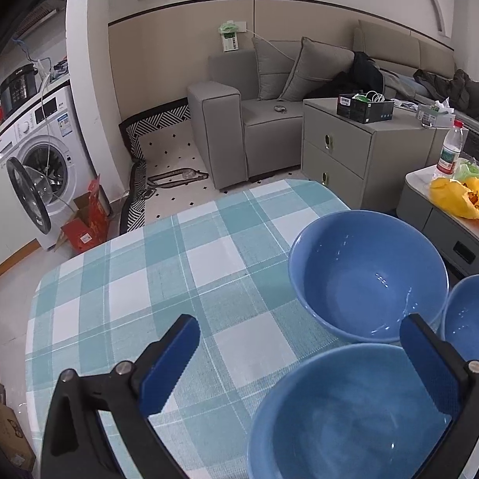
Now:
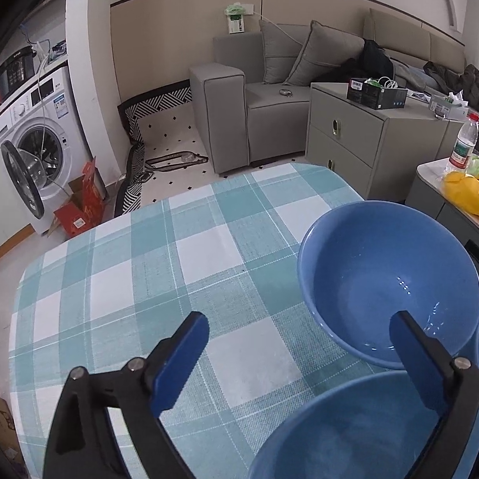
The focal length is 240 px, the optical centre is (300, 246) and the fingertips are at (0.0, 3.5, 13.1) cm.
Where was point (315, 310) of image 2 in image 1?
[307, 304]
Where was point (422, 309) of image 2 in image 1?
[400, 300]
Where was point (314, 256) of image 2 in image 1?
[303, 259]
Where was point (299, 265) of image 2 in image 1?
[289, 267]
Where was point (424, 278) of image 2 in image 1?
[400, 273]
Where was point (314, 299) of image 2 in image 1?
[305, 295]
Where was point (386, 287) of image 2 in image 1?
[368, 282]
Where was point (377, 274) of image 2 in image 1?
[360, 272]
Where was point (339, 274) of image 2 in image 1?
[326, 273]
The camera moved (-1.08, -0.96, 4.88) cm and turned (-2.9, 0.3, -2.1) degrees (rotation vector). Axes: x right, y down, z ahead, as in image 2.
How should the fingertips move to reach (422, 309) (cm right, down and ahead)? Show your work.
In image 1: (400, 300)
Lens distortion: too large to triangulate
Depth ≈ 22.8 cm
Right of the camera ≈ 13.2 cm
Down from the camera ≈ 6.9 cm
From the fingertips = (right, down, depth) - fingertips = (13.2, 6.9, 22.8) - (0.0, 3.5, 13.1) = (13.2, 3.4, 9.7) cm
If I closed now, would that point be between the fingertips? no
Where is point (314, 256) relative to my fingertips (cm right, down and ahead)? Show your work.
In image 1: (303, 259)
Lens distortion: small
With the camera's turn undone = (303, 259) rotated by (2.9, -0.3, 2.1) degrees = (301, 247)
Disparity in x = 301 - 314 = -13 px
Pixels from centre = 301 - 300 = 1 px
Depth = (focal length × move right - pixels from centre × move ahead) / disparity = (240 × (-1.08) - 1 × 4.88) / (-13) = (-259.2 - 4.88) / (-13) = -264.08 / (-13) = 20.3 cm
Right of the camera = (x - centre x) × depth / focal length = (314 - 300) × 20.3 / 240 = 1.2 cm
Down from the camera = (y - centre y) × depth / focal length = (256 - 246) × 20.3 / 240 = 0.8 cm
From the fingertips = (right, down, depth) - fingertips = (1.2, 0.8, 20.3) - (0.0, 3.5, 13.1) = (1.2, -2.7, 7.2) cm
If I closed now, would that point be between the fingertips? no
